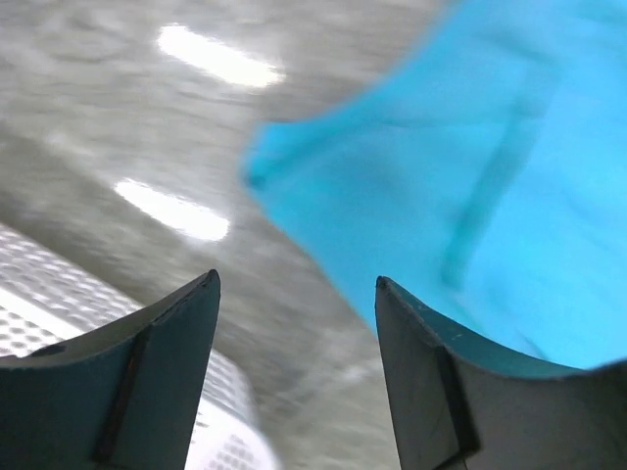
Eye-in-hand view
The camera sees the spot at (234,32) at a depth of 8.9 inches.
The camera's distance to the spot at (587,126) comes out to 10.3 inches.
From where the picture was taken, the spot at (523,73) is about 9.7 inches away.
